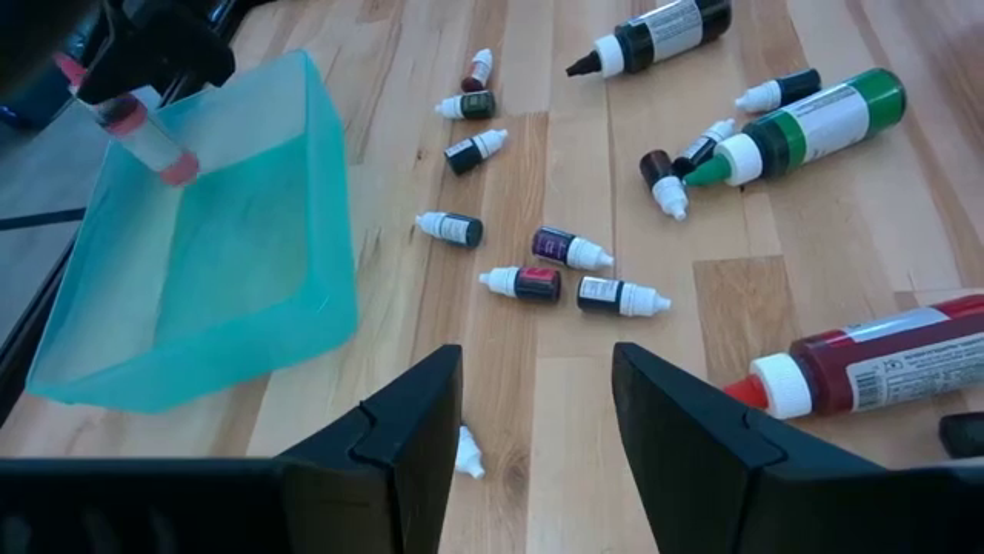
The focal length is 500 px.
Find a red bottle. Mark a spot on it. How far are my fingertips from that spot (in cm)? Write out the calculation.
Where the fingertips would meet: at (541, 369), depth ≈ 11.0 cm
Red bottle: at (900, 359), depth ≈ 19.8 cm
Ahead = object depth - fingertip depth = 19.8 - 11.0 = 8.8 cm
Right of the fingertips ≈ 15.3 cm
Down from the fingertips ≈ 1.2 cm
Distance = √(ahead² + right² + down²) = √(8.8² + 15.3² + 1.2²) = 17.7 cm
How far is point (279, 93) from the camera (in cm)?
41.7
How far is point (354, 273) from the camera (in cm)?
34.7
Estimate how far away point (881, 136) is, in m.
0.290
